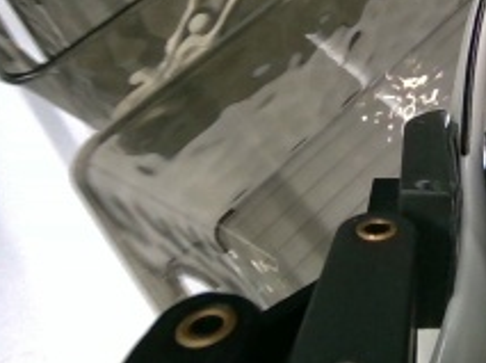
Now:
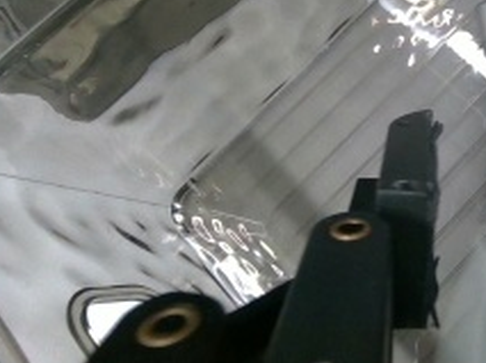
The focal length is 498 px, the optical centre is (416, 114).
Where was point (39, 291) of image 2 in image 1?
[147, 253]
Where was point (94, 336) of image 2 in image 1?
[179, 289]
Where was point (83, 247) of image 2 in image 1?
[166, 238]
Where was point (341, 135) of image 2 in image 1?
[349, 177]
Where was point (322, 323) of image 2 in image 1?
on the gripper
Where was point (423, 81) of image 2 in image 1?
hidden
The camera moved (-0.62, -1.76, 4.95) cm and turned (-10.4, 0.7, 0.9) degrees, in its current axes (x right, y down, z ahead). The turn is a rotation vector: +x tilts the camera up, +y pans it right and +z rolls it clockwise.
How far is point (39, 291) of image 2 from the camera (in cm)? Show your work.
In image 1: (147, 253)
Lens distortion: small
Without the rotation = (147, 253) rotated by (10.4, -0.7, -0.9) degrees = (150, 164)
Disparity in y = 164 - 291 = -127 px
Pixels from centre = 164 - 114 = 50 px
Depth = (focal length × move down - pixels from centre × move ahead) / disparity = (498 × (-1.76) - 50 × 4.95) / (-127) = (-876.48 - 247.5) / (-127) = -1123.98 / (-127) = 8.9 cm
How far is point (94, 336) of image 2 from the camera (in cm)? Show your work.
In image 1: (179, 289)
Lens distortion: small
Without the rotation = (179, 289) rotated by (10.4, -0.7, -0.9) degrees = (185, 197)
Disparity in y = 197 - 336 = -139 px
Pixels from centre = 197 - 114 = 83 px
Depth = (focal length × move down - pixels from centre × move ahead) / disparity = (498 × (-1.76) - 83 × 4.95) / (-139) = (-876.48 - 410.85) / (-139) = -1287.33 / (-139) = 9.3 cm
